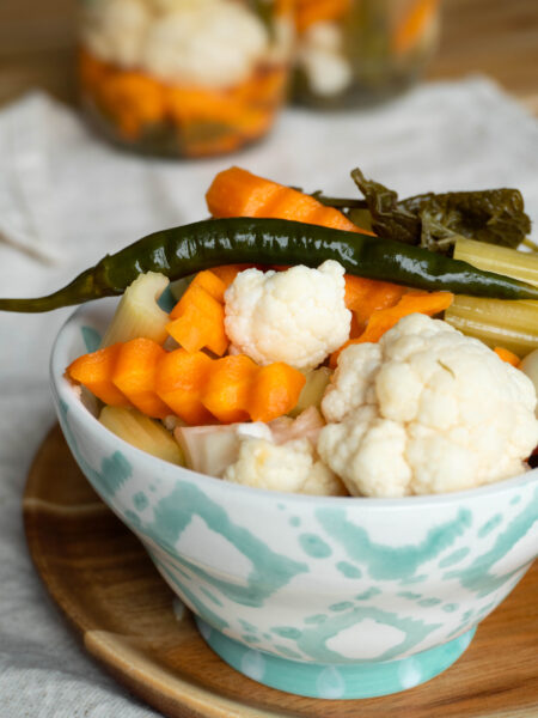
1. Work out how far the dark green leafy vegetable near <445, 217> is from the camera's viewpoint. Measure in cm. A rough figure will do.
40 centimetres
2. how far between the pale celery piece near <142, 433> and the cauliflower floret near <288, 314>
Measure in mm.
47 millimetres
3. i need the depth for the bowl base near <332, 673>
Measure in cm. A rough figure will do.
36 centimetres
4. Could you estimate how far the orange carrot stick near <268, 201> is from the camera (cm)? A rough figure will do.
38 centimetres
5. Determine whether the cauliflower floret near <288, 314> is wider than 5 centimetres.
no
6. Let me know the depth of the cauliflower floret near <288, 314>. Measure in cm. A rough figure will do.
35 centimetres
